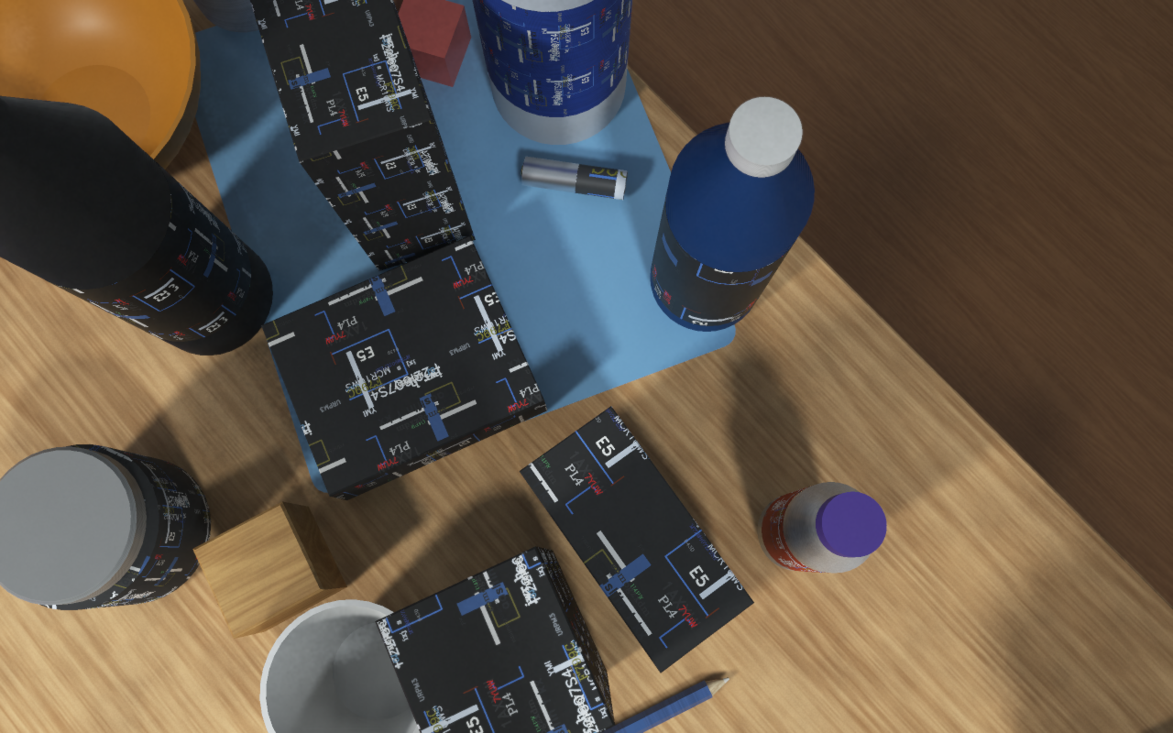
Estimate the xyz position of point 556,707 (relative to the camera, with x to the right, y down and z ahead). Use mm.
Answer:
(-12, 133, 379)

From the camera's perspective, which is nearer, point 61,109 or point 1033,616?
point 61,109

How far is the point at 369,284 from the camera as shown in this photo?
56.3cm

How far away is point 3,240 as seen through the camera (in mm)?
404

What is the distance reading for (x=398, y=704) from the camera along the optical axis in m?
0.555

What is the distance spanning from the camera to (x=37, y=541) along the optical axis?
48.3 centimetres

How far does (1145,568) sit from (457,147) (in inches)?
41.19

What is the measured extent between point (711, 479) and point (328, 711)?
10.01 inches

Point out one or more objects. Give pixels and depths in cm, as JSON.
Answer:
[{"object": "box", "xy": [500, 654], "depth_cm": 38.3}, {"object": "battery", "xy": [574, 178], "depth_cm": 60.2}]

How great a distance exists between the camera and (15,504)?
486 millimetres

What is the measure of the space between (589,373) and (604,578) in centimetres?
14.4

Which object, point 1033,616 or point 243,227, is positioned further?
point 243,227

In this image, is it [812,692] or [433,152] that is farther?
[812,692]

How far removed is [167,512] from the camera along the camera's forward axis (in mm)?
515

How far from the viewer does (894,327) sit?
1266 millimetres

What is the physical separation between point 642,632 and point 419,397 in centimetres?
18.0

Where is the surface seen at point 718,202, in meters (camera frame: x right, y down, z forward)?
(0.059, -0.074, 0.434)

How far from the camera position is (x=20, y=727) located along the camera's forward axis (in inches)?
21.93
